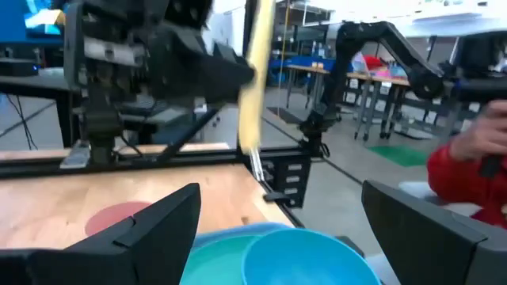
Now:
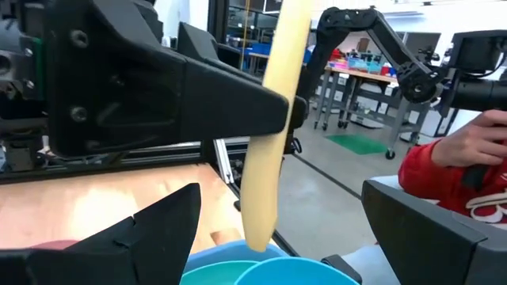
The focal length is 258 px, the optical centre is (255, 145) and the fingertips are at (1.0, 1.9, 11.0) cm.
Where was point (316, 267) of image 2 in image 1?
[322, 239]
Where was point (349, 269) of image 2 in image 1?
[353, 245]
